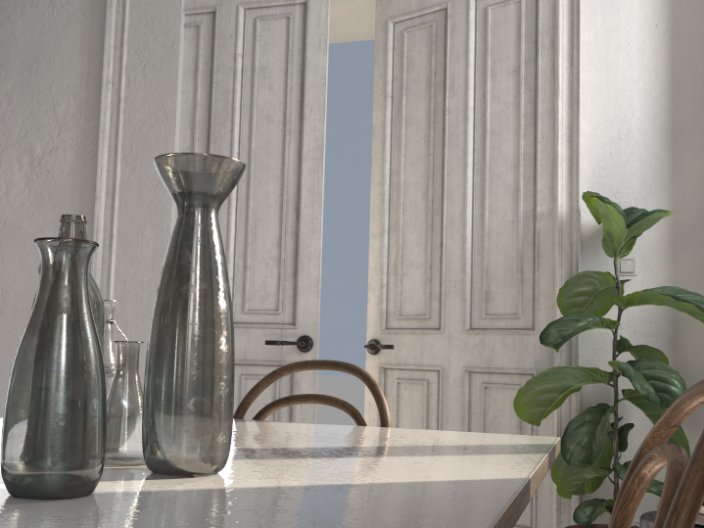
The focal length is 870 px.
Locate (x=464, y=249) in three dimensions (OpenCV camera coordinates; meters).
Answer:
(0.53, -0.07, 4.07)

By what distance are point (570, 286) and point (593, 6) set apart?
1.26 meters

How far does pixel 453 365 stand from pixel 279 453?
9.25ft

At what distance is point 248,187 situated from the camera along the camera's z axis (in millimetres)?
4262

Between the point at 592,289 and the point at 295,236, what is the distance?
4.67 ft

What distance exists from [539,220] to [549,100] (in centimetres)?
54

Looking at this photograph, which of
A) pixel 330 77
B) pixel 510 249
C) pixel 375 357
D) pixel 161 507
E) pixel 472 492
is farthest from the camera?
pixel 330 77

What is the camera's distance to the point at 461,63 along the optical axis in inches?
165

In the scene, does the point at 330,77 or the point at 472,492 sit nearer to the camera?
the point at 472,492

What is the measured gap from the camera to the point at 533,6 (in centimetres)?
400

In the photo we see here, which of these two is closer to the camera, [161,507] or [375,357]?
[161,507]

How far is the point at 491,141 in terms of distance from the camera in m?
4.07

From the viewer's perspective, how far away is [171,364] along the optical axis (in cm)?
101

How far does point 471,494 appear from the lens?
37.6 inches

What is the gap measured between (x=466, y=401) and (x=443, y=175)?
1084 millimetres

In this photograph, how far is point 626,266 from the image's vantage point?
12.0 ft

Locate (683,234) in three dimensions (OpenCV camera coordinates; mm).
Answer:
(1373, -121, 3628)

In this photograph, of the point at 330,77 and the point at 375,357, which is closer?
the point at 375,357

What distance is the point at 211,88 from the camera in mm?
4378

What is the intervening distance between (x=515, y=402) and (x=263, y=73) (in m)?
2.02

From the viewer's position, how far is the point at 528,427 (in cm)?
379

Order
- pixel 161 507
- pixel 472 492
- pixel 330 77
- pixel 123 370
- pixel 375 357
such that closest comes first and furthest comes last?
1. pixel 161 507
2. pixel 472 492
3. pixel 123 370
4. pixel 375 357
5. pixel 330 77

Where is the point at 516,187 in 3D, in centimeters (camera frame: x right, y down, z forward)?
(75, -35, 396)
